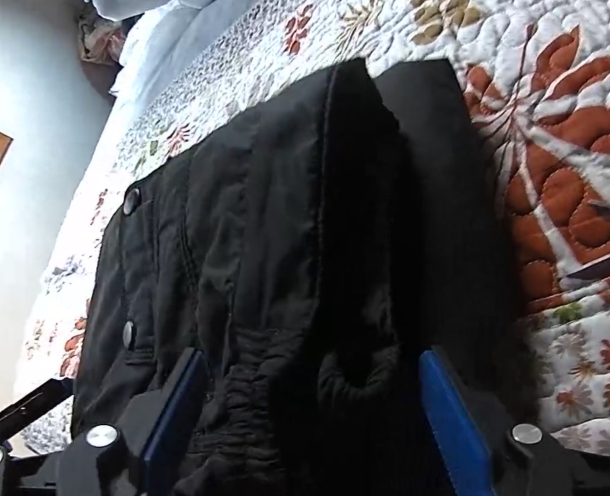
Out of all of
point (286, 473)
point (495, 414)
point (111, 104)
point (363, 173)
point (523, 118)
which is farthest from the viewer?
point (111, 104)

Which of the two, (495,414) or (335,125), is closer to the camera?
(495,414)

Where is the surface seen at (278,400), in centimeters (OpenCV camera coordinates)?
(-0.8, 4.6, 12.0)

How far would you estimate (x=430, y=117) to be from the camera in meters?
0.170

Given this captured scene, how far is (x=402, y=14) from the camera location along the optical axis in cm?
28.5

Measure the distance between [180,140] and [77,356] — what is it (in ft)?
1.220

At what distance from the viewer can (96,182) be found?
3.104 ft

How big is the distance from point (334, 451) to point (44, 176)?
1.875m

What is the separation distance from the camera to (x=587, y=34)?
15.4cm

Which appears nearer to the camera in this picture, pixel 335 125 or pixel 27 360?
pixel 335 125

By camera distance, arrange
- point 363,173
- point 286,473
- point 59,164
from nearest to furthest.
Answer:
point 286,473 → point 363,173 → point 59,164

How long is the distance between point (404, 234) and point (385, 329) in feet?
0.133

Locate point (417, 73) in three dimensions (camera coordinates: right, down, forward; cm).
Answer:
(5.5, -8.6, 18.5)

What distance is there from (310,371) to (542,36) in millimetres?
206

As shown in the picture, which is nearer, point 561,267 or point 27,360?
point 561,267

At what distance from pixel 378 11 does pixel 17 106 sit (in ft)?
6.183

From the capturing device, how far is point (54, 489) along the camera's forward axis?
0.200 feet

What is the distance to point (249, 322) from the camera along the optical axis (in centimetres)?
13.7

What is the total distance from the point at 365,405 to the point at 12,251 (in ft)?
5.672

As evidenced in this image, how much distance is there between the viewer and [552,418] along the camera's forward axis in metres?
0.122

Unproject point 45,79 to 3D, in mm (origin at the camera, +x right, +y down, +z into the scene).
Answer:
(-1287, -831, 1630)

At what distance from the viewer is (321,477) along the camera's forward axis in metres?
0.121

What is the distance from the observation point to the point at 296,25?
1.537 feet
